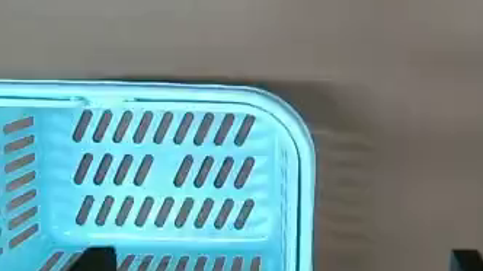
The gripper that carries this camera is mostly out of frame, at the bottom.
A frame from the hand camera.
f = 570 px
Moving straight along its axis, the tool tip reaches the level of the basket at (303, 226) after 0.27 metres.
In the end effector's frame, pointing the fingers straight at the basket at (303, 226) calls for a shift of 0.01 metres left and 0.10 metres down.
